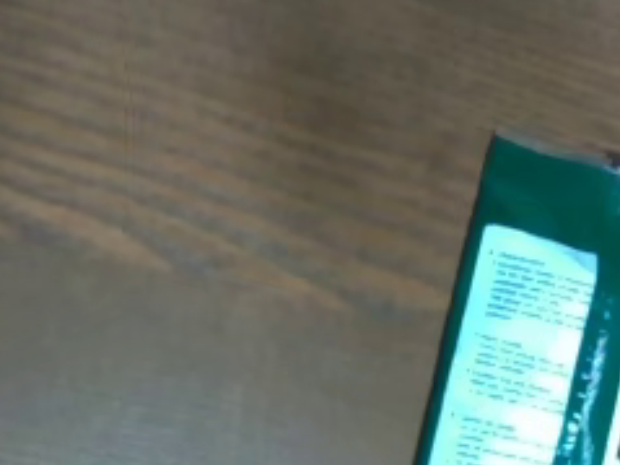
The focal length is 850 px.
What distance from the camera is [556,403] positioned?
336 millimetres

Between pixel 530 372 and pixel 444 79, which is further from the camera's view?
pixel 444 79

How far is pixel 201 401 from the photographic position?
344mm

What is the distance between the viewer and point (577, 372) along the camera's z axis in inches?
13.32

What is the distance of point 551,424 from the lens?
33.5 cm

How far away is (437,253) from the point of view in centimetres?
35.8

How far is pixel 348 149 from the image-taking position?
36.3 cm

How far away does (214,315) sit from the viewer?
1.146 ft

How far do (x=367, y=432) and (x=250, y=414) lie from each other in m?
0.047

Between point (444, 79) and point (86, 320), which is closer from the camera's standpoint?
point (86, 320)

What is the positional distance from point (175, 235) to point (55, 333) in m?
0.058

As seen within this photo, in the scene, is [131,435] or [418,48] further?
[418,48]

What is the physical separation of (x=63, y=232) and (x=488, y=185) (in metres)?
0.174

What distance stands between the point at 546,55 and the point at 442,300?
4.84 inches

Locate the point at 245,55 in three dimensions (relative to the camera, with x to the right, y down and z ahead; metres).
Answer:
(-0.025, -0.074, 0.368)

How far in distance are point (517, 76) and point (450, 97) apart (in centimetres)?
3.3

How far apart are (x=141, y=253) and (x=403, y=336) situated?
0.110 metres

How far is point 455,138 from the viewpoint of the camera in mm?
366

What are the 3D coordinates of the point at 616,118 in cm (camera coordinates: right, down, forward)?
(14.1, -5.3, 37.2)

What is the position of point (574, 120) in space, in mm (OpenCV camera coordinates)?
(120, -51, 371)

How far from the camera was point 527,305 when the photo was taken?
0.345 metres
